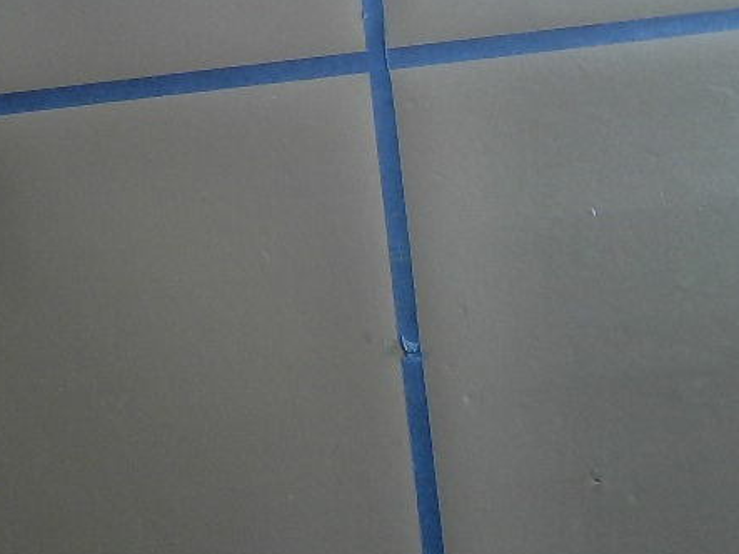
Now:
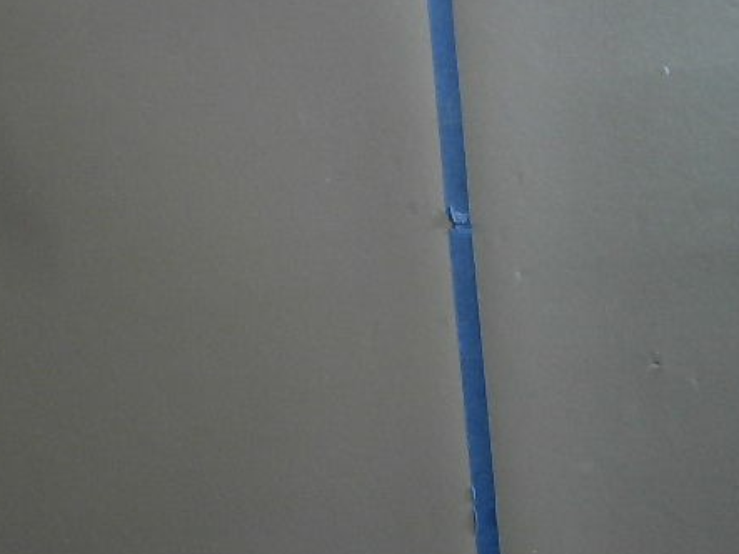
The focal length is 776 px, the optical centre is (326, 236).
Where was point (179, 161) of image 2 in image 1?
[153, 296]
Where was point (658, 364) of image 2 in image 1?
[597, 481]
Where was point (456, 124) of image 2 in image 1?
[405, 261]
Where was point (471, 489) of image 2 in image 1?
out of view
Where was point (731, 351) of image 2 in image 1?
[664, 468]
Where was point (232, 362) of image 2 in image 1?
[202, 484]
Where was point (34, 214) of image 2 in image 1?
[19, 346]
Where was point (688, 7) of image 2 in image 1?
[611, 156]
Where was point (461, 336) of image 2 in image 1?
[414, 456]
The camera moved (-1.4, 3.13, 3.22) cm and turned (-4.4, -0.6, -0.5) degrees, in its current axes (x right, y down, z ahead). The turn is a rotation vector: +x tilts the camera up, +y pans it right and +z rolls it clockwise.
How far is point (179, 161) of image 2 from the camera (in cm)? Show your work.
Match in image 1: (153, 296)
Lens distortion: small
Corrected for the turn = (153, 296) rotated by (4.4, 0.6, 0.5) degrees = (162, 235)
Parallax in y = 235 - 161 = 74 px
Pixels from centre = 235 - 236 = -1 px
Depth = (focal length * move down - pixels from centre * move ahead) / parallax = (776 * 3.13 - (-1) * 3.22) / 74 = (2428.88 - (-3.22)) / 74 = 2432.1 / 74 = 32.9 cm
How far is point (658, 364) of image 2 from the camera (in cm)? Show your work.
Match in image 1: (597, 481)
Lens distortion: small
Corrected for the turn = (597, 481) rotated by (4.4, 0.6, 0.5) degrees = (598, 420)
Parallax in x = 598 - 658 = -60 px
Pixels from centre = 598 - 326 = 272 px
Depth = (focal length * move right - pixels from centre * move ahead) / parallax = (776 * (-1.4) - 272 * 3.22) / (-60) = (-1086.4 - 875.84) / (-60) = -1962.24 / (-60) = 32.7 cm
